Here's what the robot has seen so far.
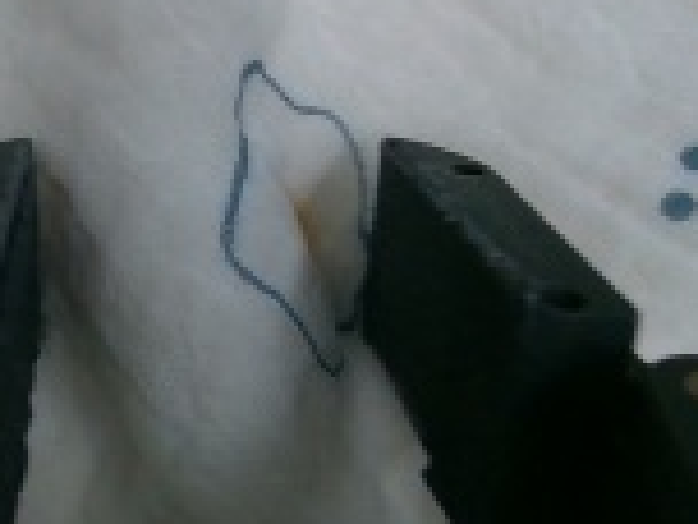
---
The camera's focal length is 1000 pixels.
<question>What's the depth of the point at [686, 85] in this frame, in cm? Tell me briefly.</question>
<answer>The point at [686, 85] is at a depth of 10.9 cm.</answer>
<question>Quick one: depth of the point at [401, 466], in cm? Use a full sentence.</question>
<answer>In camera coordinates, the point at [401, 466] has a depth of 9.7 cm.</answer>
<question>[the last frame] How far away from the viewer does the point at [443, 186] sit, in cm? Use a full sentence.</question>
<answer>The point at [443, 186] lies at roughly 9.1 cm from the camera.</answer>
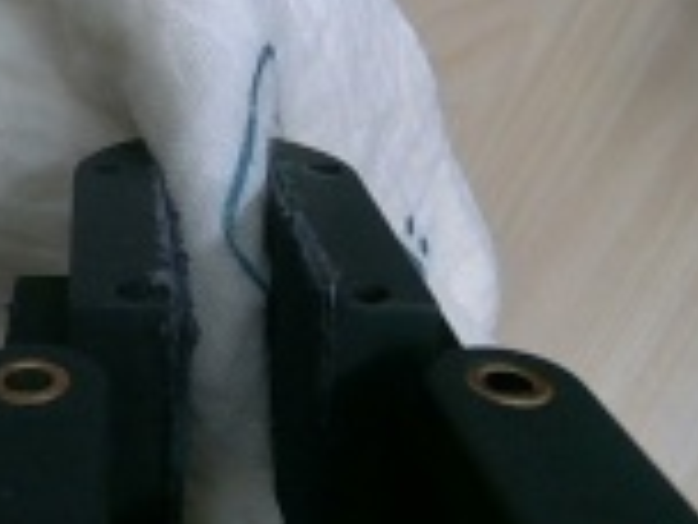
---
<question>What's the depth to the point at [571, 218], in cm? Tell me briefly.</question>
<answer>The point at [571, 218] is at a depth of 38.1 cm.</answer>
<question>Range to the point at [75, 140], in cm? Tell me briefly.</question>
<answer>The depth of the point at [75, 140] is 10.7 cm.</answer>
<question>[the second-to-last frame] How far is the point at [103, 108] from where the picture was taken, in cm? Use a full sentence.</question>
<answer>Measured from the camera, the point at [103, 108] is 9.4 cm away.</answer>
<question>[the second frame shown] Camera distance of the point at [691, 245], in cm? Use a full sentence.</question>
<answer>The point at [691, 245] appears at a camera distance of 39.6 cm.</answer>
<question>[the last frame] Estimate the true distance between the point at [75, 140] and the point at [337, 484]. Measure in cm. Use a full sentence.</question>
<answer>The segment joining the point at [75, 140] and the point at [337, 484] has a length of 4.8 cm.</answer>
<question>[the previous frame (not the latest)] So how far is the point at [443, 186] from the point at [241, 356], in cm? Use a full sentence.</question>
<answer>The actual distance between the point at [443, 186] and the point at [241, 356] is close to 2.4 cm.</answer>
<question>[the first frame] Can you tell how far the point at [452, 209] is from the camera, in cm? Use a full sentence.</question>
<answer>The range from the camera to the point at [452, 209] is 8.7 cm.</answer>
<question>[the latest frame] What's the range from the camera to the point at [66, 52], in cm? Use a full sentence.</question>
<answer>The estimated depth of the point at [66, 52] from the camera is 10.2 cm.</answer>
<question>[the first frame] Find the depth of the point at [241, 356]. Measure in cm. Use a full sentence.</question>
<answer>The z-distance from the camera to the point at [241, 356] is 9.4 cm.</answer>
